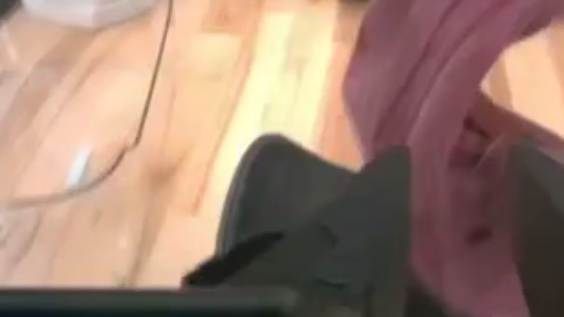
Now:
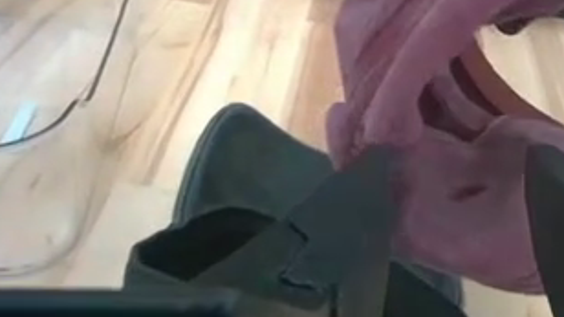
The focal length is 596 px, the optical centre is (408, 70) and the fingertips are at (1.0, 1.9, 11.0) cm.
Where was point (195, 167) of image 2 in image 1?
[233, 200]
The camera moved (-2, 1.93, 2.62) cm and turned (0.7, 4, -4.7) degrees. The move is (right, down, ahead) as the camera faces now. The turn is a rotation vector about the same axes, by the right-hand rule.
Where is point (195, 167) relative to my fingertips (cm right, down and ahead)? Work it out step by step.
Match in image 1: (233, 200)
Lens distortion: small
Without the rotation = (233, 200) rotated by (-0.7, -4, 4.7) degrees = (176, 194)
Parallax in y = 194 − 167 = 27 px
Pixels from centre = 194 − 70 = 124 px
Depth = (focal length × move down − pixels from centre × move ahead) ÷ parallax = (596 × 1.93 − 124 × 2.62) ÷ 27 = (1150.28 − 324.88) ÷ 27 = 825.4 ÷ 27 = 30.6 cm
Right of the camera = (x − centre x) × depth ÷ focal length = (195 − 408) × 30.6 ÷ 596 = -10.9 cm
Down from the camera = (y − centre y) × depth ÷ focal length = (167 − 70) × 30.6 ÷ 596 = 5.0 cm
Offset = (right, down, depth) − fingertips = (-10.9, 5.0, 30.6) − (1.0, 1.9, 11.0) = (-11.9, 3.1, 19.6) cm
Is that point where the fingertips would close? no
